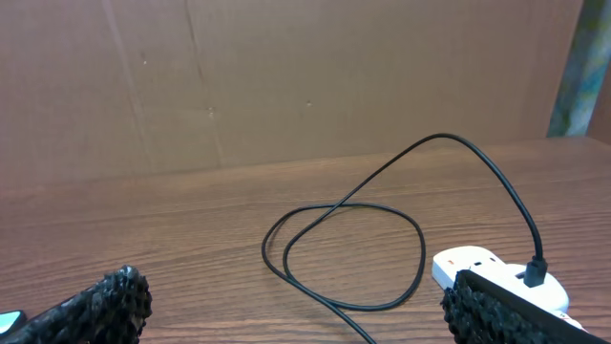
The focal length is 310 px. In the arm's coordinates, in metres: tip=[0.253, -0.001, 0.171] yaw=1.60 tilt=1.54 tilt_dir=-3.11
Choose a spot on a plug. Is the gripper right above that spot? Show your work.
Plug: at (537, 272)
Going straight down, the gripper lands: below the image
Gap right in the image ~ 0.163 m
Gap up in the image ~ 0.100 m
Image right, in the arm's axes = (cos(yaw), sin(yaw)) = (cos(1.60), sin(1.60)) = (-0.029, 1.000)
Image up, in the arm's axes = (-sin(yaw), cos(yaw)) = (-1.000, -0.029)
Move = gap right * image right + gap up * image up = 0.163 * (-0.029, 1.000) + 0.100 * (-1.000, -0.029) = (-0.105, 0.160) m
Goal = tip + move = (0.253, -0.001) + (-0.105, 0.160) = (0.148, 0.159) m
Length of the move = sqrt((-0.105)**2 + 0.160**2) = 0.191 m
Lined up (within 0.02 m)? 0.191 >= 0.02, so no
